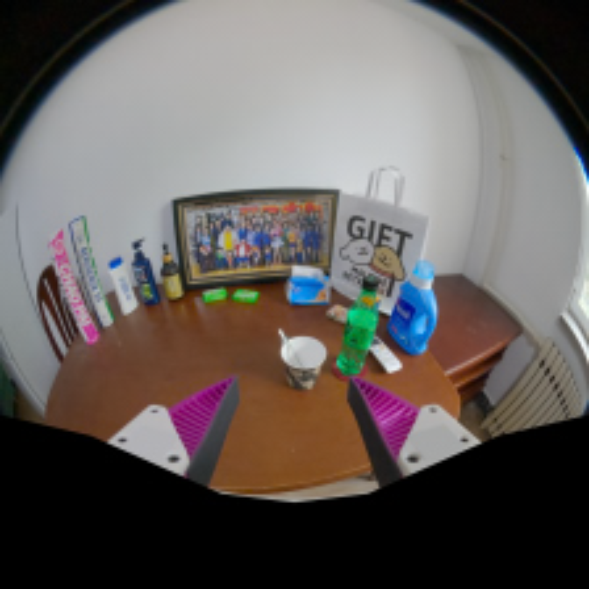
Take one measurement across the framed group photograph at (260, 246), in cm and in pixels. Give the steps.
Real size ≈ 33.3 cm
Edge pixels: (254, 191), (264, 280)
Size in the image = √((264 − 254)² + (280 − 191)²) = 90 px
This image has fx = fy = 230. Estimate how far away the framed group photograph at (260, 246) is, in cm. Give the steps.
Distance = focal length × real size ÷ size in the image = 230 × 33.3 ÷ 90 = 85.1 cm
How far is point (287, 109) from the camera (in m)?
0.639
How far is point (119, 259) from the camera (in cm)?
61.5
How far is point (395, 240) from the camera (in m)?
0.611
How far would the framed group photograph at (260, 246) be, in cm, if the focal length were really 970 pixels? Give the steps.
Distance = focal length × real size ÷ size in the image = 970 × 33.3 ÷ 90 = 358.9 cm
